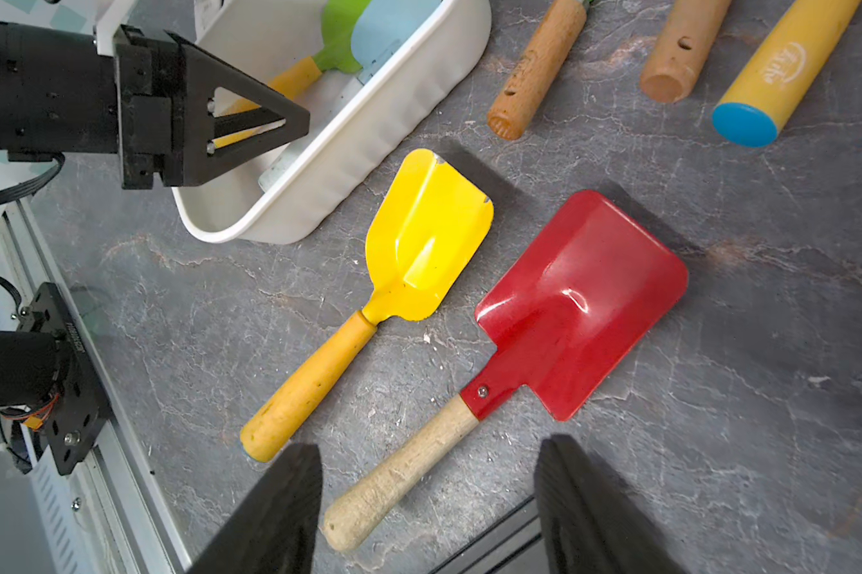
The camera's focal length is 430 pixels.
Q1. To approach the red square shovel located at <575, 303> from the side facing the yellow scoop shovel located at <422, 243>, do I come in from the right or left, in the camera view?
A1. left

Q2. Which direction, left or right from the camera's perspective, does the yellow scoop shovel located at <422, 243> travel if someone pushes it directly away from the red square shovel located at <575, 303>?
A2. left

